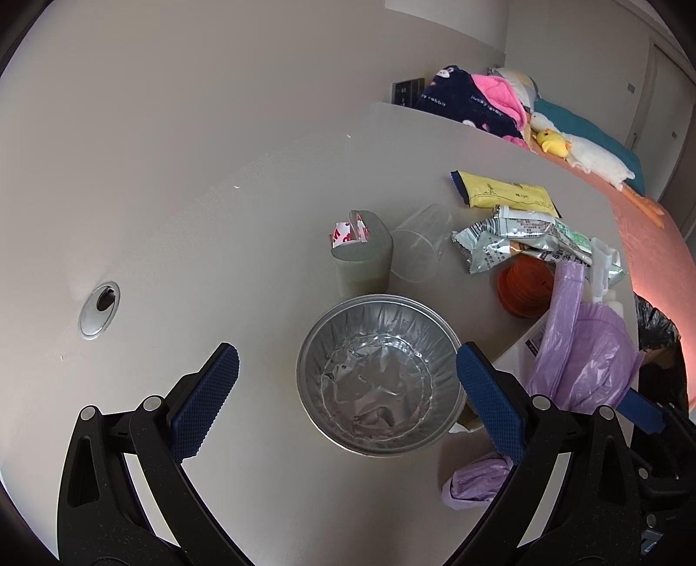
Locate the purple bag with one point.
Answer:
(583, 348)

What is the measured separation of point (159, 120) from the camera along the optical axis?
17.6cm

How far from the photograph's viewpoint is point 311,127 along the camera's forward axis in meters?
0.361

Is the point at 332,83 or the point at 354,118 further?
the point at 354,118

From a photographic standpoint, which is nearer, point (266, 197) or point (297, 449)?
point (297, 449)

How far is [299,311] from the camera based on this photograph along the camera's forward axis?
179mm

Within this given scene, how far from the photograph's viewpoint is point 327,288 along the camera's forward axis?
0.624 ft

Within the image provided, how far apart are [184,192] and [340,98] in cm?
29.3

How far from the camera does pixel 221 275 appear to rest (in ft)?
0.649

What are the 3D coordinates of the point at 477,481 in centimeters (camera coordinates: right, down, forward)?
(6.5, 10.3, 9.5)

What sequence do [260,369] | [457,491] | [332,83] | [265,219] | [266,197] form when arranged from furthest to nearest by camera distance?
1. [332,83]
2. [266,197]
3. [265,219]
4. [260,369]
5. [457,491]

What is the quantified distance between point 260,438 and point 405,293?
0.134 metres

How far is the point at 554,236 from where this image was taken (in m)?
0.147

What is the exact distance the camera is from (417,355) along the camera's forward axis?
15.0 cm

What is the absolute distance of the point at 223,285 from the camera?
0.629ft

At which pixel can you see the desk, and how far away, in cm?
(217, 227), 23.2 cm

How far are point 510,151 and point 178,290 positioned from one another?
488mm

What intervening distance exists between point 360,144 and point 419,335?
0.283m

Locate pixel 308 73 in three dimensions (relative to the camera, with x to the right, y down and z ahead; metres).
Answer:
(-0.058, -0.284, 0.293)
